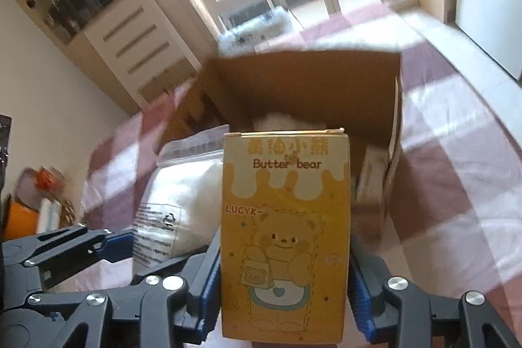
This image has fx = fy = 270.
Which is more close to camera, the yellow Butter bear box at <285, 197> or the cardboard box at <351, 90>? The yellow Butter bear box is nearer the lens.
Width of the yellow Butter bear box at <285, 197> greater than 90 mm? No
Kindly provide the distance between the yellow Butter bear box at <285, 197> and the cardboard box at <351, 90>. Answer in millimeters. Just about 223 mm.
